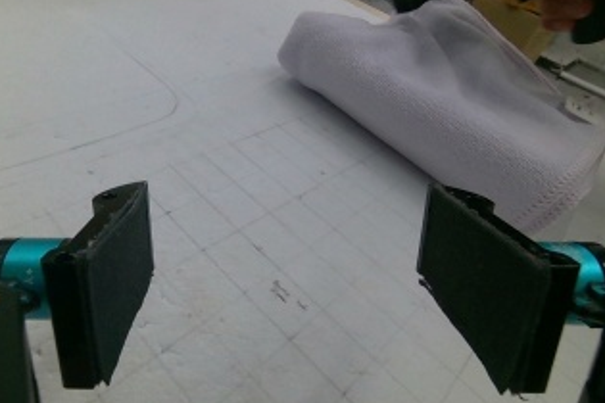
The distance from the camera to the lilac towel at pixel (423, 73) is 24 centimetres.
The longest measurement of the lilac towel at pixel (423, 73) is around 16 centimetres.
